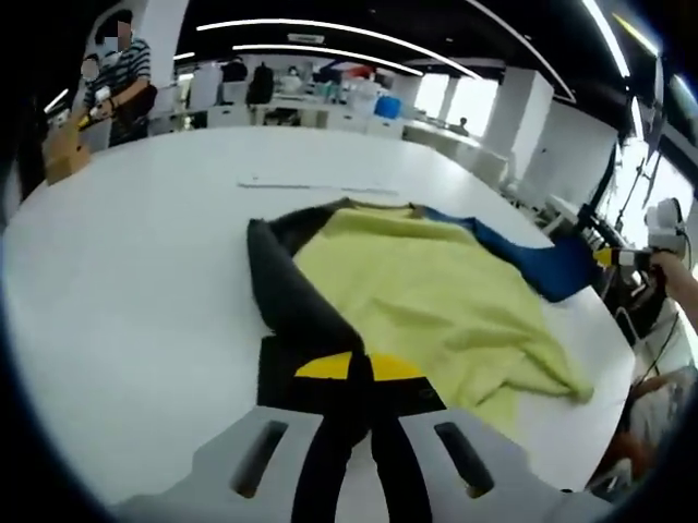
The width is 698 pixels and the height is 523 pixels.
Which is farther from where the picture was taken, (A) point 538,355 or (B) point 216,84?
(B) point 216,84

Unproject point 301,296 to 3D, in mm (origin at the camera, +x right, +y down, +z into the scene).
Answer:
(-37, 27, 147)

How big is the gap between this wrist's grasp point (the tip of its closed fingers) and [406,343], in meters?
0.068

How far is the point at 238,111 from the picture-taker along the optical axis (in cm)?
153.8

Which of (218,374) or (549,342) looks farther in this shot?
(549,342)

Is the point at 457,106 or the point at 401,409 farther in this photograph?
the point at 457,106

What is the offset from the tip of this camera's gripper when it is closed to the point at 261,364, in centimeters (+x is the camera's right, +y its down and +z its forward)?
(-6.4, 2.3, 1.1)

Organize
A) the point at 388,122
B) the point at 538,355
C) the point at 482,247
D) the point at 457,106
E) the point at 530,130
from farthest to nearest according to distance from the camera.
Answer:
the point at 457,106, the point at 530,130, the point at 388,122, the point at 482,247, the point at 538,355

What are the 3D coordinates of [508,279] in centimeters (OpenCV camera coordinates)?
(20.9, 3.2, 27.4)

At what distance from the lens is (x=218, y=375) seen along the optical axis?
12.5cm

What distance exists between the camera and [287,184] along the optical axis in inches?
14.21

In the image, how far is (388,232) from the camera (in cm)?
29.5

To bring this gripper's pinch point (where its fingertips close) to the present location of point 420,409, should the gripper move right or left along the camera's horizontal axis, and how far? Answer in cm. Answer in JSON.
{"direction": "right", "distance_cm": 2.3}

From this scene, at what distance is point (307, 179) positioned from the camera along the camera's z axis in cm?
39.2

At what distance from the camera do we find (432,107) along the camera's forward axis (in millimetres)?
4779

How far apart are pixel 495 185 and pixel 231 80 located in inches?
139.04

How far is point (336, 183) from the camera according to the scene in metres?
0.400

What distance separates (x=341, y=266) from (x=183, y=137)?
0.818m

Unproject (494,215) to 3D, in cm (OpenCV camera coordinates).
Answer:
(32.5, -9.8, 48.0)

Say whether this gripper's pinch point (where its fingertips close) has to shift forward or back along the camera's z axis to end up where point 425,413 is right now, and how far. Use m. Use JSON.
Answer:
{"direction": "back", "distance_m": 0.064}

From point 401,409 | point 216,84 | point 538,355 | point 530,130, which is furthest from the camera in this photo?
point 530,130

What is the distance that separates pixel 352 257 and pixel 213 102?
225.0cm

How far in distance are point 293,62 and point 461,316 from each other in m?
6.388

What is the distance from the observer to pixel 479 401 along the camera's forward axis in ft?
0.433

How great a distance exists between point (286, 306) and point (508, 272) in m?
0.298

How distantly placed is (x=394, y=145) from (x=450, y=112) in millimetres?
5248

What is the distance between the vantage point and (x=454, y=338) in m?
0.176
